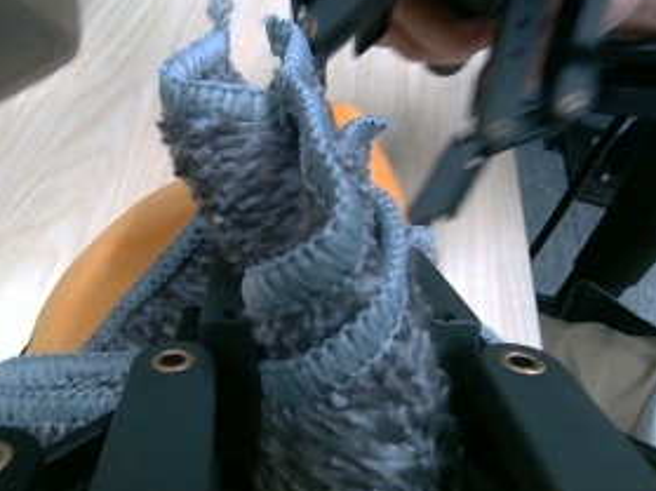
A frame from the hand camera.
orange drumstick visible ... 0.
the point at (95, 377) z-depth ... 0.082 metres.
the cloth @ (302, 254) z distance from camera ... 0.071 metres.
